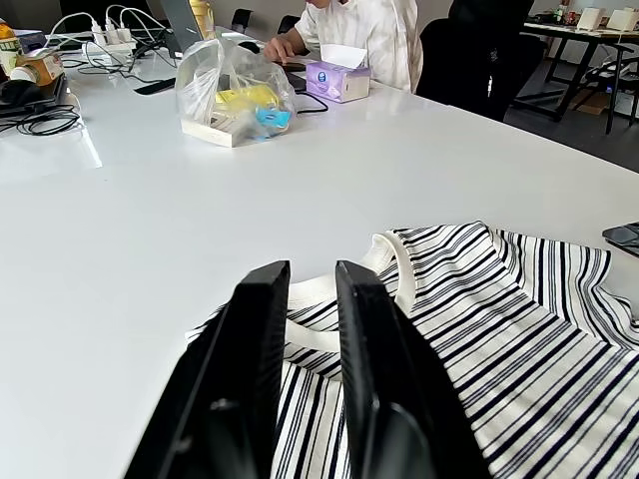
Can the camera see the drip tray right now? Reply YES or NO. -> NO
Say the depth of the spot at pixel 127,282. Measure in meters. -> approx. 0.262 meters
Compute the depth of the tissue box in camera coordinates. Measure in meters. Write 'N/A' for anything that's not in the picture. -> approx. 0.663 meters
